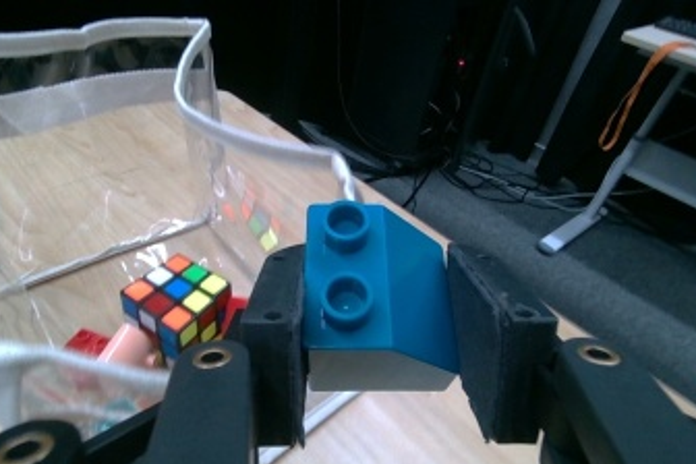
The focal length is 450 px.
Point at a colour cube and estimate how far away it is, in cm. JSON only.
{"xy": [175, 301], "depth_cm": 31.1}
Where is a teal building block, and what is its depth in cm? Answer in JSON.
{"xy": [361, 253], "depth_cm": 8.2}
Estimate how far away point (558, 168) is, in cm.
202.6
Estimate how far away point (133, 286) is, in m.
0.31
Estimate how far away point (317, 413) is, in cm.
32.5
